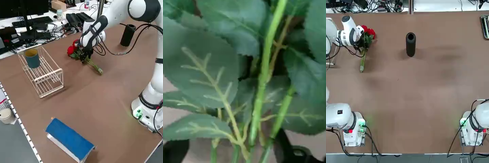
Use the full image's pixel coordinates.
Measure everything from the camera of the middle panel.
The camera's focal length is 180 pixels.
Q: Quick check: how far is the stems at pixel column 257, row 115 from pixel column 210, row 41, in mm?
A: ~61 mm
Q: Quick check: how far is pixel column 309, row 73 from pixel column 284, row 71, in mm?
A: ~26 mm
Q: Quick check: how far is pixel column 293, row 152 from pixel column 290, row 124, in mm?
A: ~28 mm
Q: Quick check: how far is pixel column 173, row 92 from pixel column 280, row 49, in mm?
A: ~75 mm
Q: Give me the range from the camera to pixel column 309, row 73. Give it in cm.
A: About 10.2 cm.
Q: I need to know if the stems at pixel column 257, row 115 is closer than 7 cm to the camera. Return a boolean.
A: False
